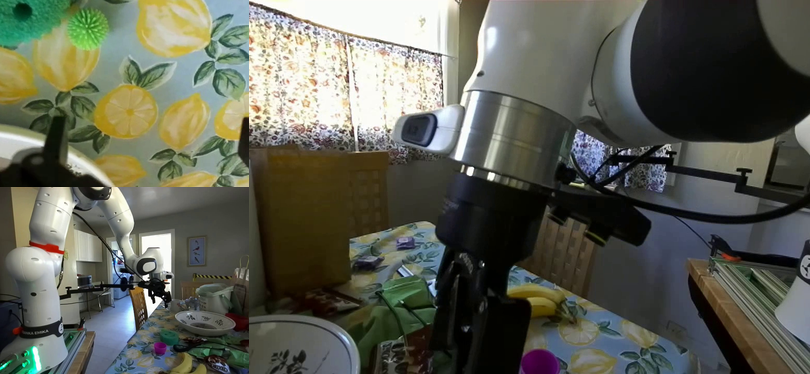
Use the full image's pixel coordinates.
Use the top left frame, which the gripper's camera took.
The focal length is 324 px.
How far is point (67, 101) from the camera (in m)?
0.36
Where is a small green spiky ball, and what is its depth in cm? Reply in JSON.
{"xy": [88, 29], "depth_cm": 28.4}
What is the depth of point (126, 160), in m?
0.43
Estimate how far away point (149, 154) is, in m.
0.43
